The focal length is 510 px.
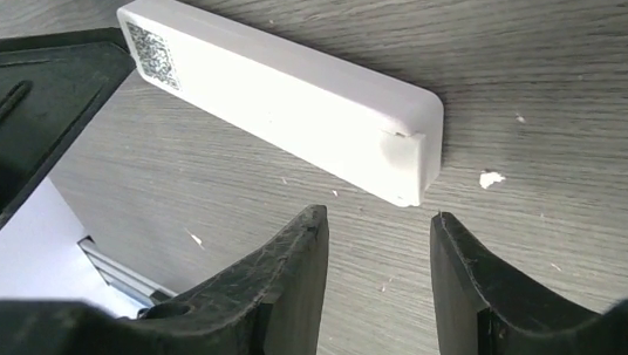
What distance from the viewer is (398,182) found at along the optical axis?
15.9 cm

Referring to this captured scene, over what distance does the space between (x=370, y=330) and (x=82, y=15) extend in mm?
240

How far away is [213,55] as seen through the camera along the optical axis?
0.191 metres

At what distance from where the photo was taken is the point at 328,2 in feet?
0.537

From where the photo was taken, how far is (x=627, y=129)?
0.116 m

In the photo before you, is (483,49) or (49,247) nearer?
(483,49)

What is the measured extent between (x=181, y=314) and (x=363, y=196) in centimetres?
14.4

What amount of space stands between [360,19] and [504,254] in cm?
9.5

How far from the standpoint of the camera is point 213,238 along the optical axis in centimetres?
37.1

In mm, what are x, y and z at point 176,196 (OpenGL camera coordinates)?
(-95, -13, -374)

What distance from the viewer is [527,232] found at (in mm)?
160

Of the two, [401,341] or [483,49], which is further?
[401,341]

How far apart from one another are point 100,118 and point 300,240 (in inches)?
12.43

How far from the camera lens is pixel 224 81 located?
0.196 m

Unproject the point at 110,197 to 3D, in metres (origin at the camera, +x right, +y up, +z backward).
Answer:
(-0.183, -0.018, -0.496)

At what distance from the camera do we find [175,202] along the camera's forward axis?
381 mm

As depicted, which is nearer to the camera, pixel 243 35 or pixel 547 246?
pixel 547 246

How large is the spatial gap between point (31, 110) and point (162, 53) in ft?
0.169

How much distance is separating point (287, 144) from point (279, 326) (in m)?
0.112

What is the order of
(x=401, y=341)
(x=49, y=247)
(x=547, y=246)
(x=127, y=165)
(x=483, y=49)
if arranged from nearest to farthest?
(x=483, y=49) < (x=547, y=246) < (x=401, y=341) < (x=127, y=165) < (x=49, y=247)

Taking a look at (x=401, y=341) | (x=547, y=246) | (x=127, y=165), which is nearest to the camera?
(x=547, y=246)

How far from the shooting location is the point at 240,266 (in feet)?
0.331

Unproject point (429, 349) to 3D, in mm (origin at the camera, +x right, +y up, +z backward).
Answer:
(58, -87, -251)
